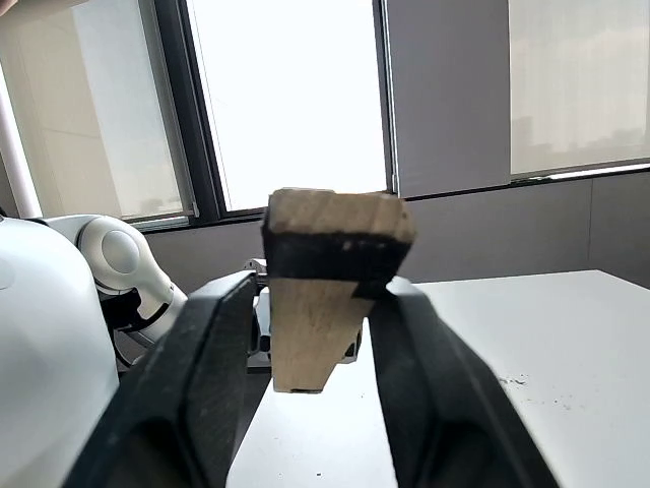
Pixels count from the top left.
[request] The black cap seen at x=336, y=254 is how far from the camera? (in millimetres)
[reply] approx. 71 millimetres
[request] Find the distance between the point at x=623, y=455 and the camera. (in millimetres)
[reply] approx. 305 millimetres
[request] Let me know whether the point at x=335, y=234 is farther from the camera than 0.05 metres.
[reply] yes
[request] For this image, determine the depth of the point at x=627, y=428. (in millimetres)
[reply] approx. 335 millimetres
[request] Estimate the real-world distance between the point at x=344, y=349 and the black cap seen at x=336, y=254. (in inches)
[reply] approx. 2.0 inches
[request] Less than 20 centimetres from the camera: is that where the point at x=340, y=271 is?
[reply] yes
